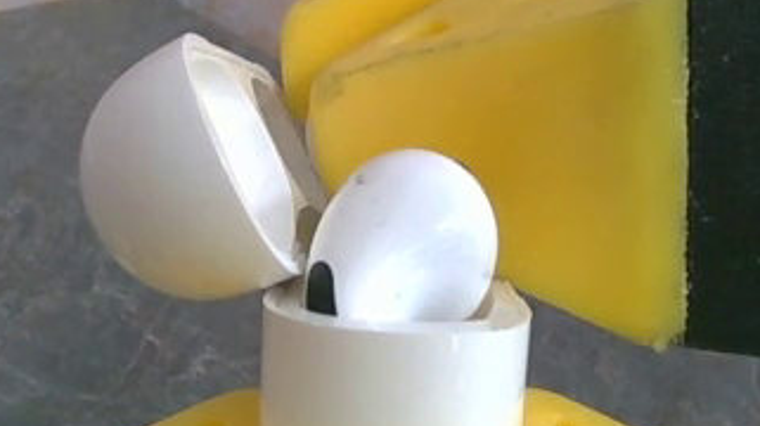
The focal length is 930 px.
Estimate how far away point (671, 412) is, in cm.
58.1
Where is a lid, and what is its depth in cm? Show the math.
Position in the image: (204, 195)
Opposite edges: (140, 60), (248, 290)
Size in pixels = √((248 - 140)² + (290 - 60)²) = 254 px
True size ≈ 1.9 cm
Depth = focal length × true size / size in pixels = 930 × 1.9 / 254 = 7.0 cm
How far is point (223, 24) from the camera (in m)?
0.942
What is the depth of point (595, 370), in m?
0.593
